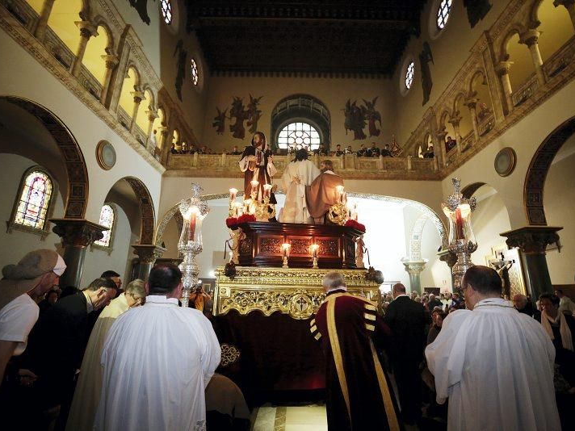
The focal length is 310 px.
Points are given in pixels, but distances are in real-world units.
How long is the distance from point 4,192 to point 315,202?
9.19 meters

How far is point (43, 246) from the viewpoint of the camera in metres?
9.56

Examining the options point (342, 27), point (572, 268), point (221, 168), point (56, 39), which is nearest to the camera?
point (56, 39)

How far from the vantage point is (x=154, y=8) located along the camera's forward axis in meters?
12.0

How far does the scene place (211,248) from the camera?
15339 mm

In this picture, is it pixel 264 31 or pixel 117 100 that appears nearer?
pixel 117 100

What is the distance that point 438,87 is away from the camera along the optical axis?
12.6 meters

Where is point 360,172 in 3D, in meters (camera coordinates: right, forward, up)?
(2.91, 12.25, 1.72)

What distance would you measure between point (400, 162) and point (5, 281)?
1259cm

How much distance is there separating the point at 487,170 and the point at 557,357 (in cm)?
764

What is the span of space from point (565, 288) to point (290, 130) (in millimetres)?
15420

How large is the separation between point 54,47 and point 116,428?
8608 mm

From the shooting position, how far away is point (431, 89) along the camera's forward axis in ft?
43.8

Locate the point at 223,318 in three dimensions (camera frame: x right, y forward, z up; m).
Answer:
(-0.68, 3.29, -1.09)

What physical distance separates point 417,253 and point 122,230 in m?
13.5

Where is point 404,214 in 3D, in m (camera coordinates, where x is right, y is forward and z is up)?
(5.88, 15.48, 0.06)

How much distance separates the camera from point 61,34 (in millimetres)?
10130

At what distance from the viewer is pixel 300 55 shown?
18581 mm

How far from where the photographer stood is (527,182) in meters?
7.52

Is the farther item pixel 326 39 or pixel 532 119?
pixel 326 39

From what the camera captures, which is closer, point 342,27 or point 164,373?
point 164,373

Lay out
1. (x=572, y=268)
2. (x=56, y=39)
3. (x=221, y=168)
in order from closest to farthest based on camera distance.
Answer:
(x=56, y=39)
(x=572, y=268)
(x=221, y=168)

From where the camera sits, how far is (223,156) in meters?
12.4
